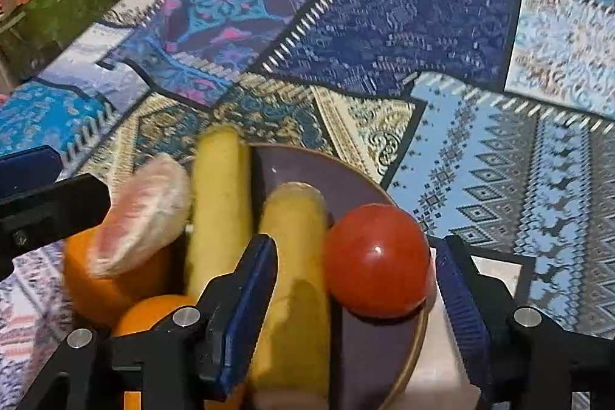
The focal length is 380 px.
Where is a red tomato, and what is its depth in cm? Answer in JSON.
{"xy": [376, 251], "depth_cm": 14.3}
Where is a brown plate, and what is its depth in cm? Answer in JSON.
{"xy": [372, 356], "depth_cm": 14.6}
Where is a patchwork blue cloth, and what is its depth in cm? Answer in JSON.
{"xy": [400, 19], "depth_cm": 34.0}
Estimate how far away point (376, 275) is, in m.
0.14
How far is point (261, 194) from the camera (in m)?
0.22
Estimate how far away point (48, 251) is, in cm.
20.2
